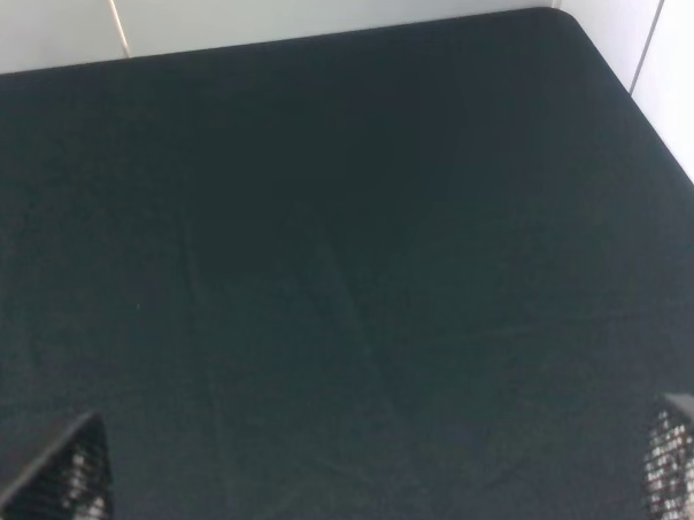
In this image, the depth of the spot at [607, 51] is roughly 0.664 m.
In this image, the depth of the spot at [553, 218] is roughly 0.532 m.
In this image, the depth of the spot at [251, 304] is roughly 0.477 m.
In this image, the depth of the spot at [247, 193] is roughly 0.549 m.
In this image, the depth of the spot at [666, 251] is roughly 0.510 m.
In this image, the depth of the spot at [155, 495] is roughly 0.389 m.
